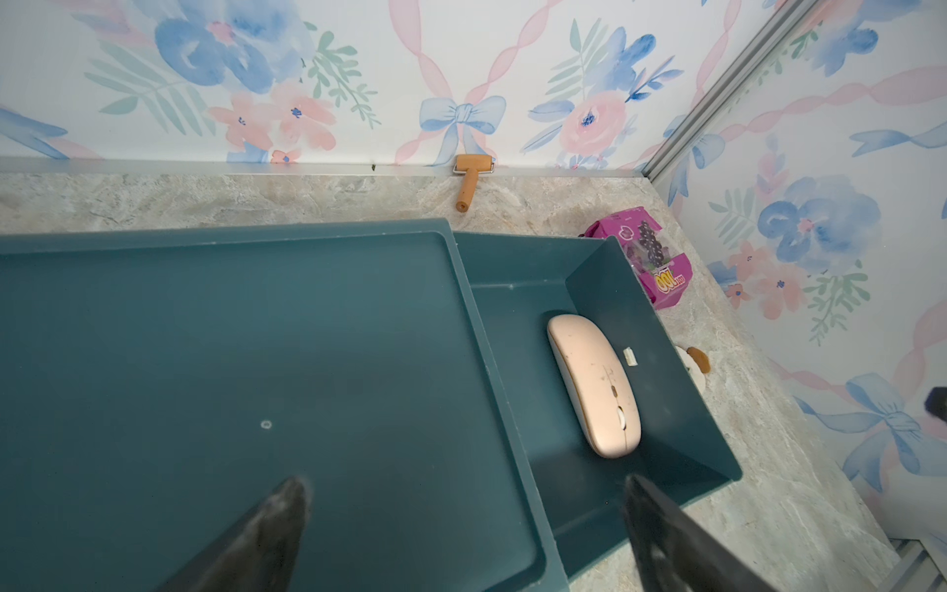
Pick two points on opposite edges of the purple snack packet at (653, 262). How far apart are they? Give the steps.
Actual size ≈ 15.9 cm
Edges: (608, 216), (682, 292)
Apparent size = √((682 − 608)² + (292 − 216)²) = 106 px
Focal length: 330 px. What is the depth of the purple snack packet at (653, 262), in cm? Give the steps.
Distance from the camera = focal length × actual size / apparent size = 330 × 15.9 / 106 = 49.5 cm
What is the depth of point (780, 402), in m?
0.54
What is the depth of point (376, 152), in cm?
52.1
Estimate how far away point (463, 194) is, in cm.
51.1
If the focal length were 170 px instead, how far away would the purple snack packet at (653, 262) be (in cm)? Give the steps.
Distance from the camera = focal length × actual size / apparent size = 170 × 15.9 / 106 = 25.5 cm
